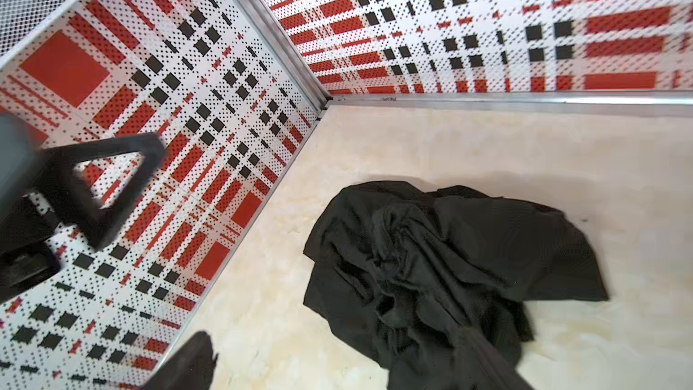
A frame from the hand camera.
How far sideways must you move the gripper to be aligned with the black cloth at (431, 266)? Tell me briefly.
8.4 centimetres to the right, roughly.
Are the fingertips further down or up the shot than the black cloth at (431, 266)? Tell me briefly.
The fingertips are further down in the shot.
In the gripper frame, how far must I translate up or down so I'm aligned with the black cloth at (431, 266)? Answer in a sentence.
Shift 10.1 centimetres down.
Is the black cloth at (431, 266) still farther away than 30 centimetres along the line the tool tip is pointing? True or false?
false
